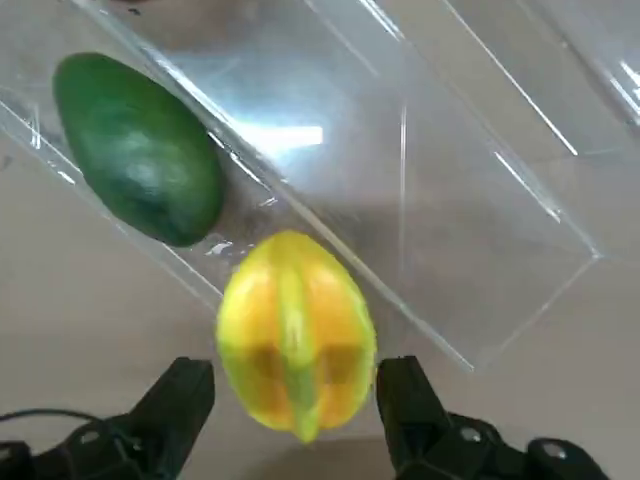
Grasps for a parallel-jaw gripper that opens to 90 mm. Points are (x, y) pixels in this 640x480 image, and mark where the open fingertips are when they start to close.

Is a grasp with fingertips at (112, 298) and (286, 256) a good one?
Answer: No

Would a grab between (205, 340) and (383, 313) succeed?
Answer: Yes

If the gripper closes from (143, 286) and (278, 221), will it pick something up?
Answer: No

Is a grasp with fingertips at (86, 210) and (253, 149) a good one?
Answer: Yes

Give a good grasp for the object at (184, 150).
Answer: [[82, 182], [227, 114]]

